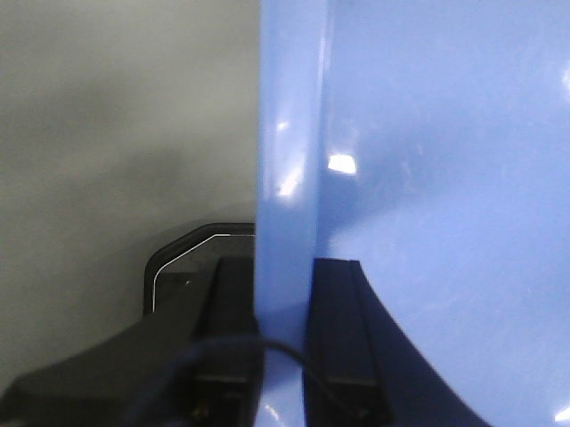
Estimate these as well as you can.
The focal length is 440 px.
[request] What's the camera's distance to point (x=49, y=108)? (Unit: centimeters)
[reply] 89.6 centimeters
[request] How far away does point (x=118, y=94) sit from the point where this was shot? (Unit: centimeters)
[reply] 90.6 centimeters
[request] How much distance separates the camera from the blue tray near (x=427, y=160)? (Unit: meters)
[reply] 0.141 meters
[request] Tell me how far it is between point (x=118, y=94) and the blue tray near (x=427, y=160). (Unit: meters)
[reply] 0.869 meters
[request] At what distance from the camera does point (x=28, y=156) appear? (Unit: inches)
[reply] 35.8 inches
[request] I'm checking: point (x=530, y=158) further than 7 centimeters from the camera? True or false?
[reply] true
